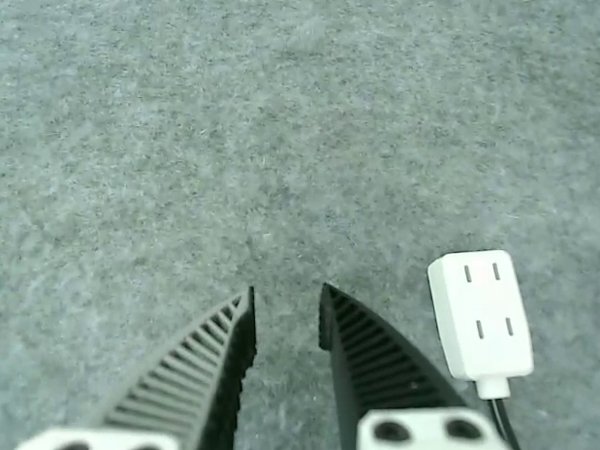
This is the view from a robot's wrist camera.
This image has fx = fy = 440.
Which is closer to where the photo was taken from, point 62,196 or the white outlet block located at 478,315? The white outlet block located at 478,315.
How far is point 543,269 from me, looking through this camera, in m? 0.202 metres.
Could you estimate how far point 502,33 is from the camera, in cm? 27.0 centimetres.
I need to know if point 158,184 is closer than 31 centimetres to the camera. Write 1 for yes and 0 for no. 1
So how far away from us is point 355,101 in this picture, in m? 0.239 metres.
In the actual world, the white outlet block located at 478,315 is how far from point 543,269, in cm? 5.5 centimetres.
